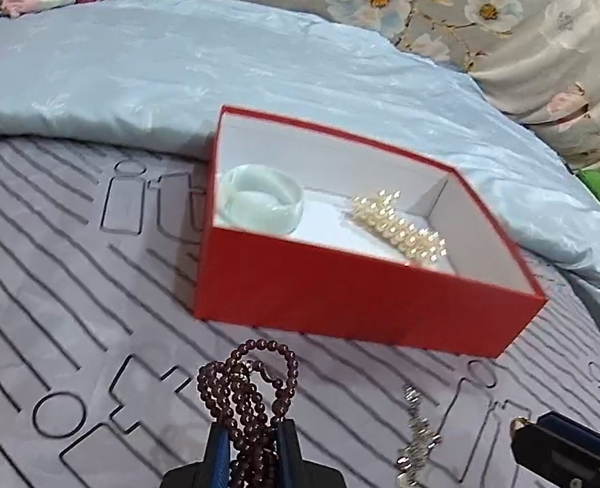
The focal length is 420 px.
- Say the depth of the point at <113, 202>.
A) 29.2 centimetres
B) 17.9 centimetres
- A) 29.2 centimetres
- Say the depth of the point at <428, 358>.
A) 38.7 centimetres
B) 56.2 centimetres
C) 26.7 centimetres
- C) 26.7 centimetres
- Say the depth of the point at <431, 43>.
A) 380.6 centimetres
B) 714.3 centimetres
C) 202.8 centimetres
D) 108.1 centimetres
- D) 108.1 centimetres
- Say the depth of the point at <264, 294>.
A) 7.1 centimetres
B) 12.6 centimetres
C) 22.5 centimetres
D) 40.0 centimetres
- C) 22.5 centimetres
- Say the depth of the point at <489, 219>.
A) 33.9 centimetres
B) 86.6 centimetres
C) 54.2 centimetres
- A) 33.9 centimetres
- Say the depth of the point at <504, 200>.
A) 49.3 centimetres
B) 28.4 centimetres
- A) 49.3 centimetres
